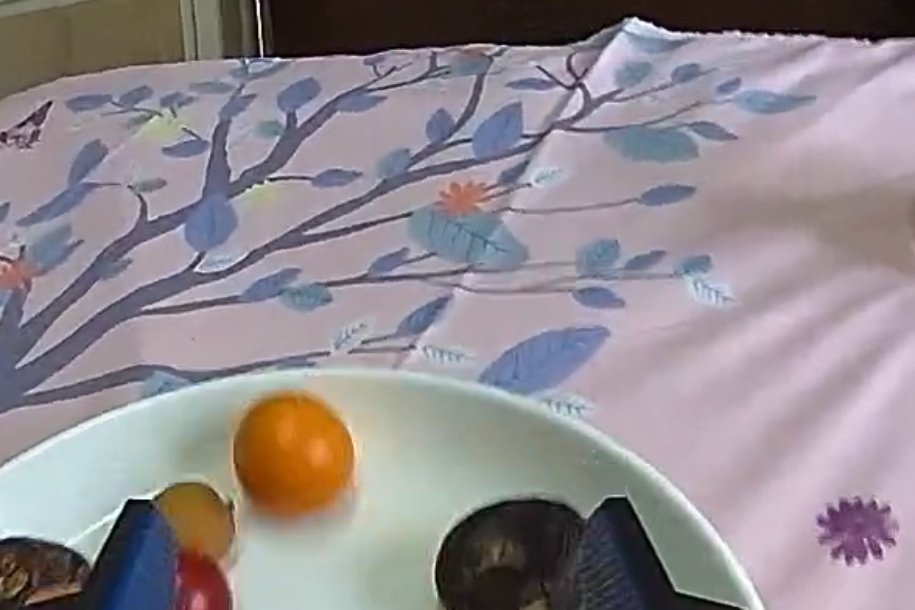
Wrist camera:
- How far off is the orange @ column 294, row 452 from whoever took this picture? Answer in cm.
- 28.3 cm
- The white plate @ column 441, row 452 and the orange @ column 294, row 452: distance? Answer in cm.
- 4.4 cm
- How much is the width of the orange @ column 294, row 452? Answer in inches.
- 1.4 in
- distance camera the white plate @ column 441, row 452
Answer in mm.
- 286 mm
